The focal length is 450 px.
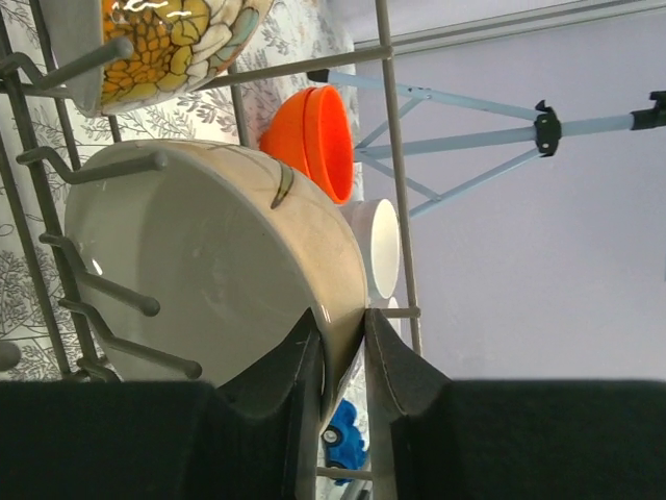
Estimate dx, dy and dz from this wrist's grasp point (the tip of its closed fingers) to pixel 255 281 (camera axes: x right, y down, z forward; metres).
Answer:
(-0.035, -0.008, 0.028)

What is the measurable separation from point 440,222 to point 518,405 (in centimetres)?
79.7

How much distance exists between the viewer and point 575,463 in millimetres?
30

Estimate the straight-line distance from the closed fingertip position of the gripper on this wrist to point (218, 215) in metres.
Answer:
0.063

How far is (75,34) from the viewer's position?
0.118 metres

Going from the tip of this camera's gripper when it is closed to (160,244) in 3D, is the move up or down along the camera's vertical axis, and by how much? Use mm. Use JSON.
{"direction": "up", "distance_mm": 23}

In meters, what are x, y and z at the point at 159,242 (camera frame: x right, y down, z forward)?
(-0.070, -0.003, 0.185)

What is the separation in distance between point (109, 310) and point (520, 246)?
28.06 inches

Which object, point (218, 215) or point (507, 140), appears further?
point (507, 140)

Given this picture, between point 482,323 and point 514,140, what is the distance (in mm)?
348

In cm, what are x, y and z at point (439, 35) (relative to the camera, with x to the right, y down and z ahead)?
(19.4, -38.9, 80.6)

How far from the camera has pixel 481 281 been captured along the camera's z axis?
2.601 feet

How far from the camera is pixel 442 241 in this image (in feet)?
2.650

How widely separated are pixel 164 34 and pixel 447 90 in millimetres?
784

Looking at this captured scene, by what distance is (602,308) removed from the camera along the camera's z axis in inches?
28.93

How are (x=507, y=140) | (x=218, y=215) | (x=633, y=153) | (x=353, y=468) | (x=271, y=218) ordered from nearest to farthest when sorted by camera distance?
(x=271, y=218) → (x=218, y=215) → (x=353, y=468) → (x=507, y=140) → (x=633, y=153)

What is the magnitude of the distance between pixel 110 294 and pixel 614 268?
0.779 m

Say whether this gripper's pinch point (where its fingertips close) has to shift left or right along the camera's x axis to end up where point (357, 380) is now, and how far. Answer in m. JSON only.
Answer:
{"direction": "right", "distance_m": 0.033}

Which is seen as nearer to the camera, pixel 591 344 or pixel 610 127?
pixel 610 127

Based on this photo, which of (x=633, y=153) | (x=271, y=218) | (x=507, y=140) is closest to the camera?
(x=271, y=218)

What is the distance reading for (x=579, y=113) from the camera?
75.8cm

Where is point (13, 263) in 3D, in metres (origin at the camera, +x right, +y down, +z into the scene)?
(-0.139, 0.006, 0.199)

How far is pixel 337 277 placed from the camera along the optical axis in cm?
12.8

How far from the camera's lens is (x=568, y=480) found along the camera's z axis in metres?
0.029

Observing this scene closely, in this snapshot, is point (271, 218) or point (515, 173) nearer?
point (271, 218)

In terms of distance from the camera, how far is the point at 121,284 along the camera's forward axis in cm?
19.0

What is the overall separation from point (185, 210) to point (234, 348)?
0.058 m
